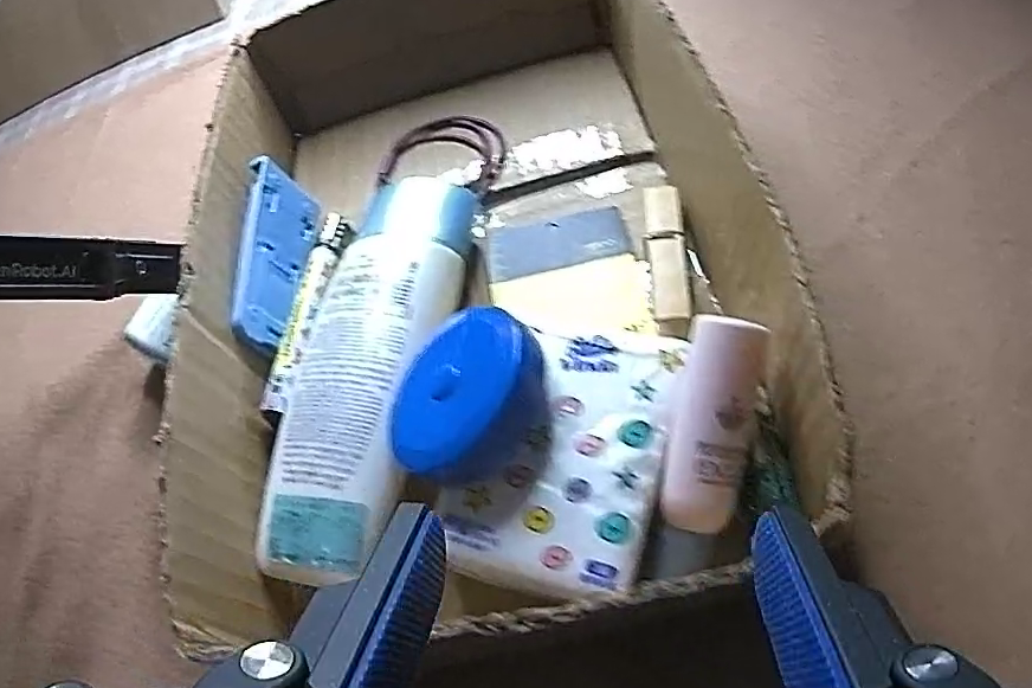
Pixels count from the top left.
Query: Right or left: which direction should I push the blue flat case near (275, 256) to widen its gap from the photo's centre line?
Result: Left
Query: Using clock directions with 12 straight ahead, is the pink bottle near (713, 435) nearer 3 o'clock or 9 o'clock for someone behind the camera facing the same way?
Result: 3 o'clock
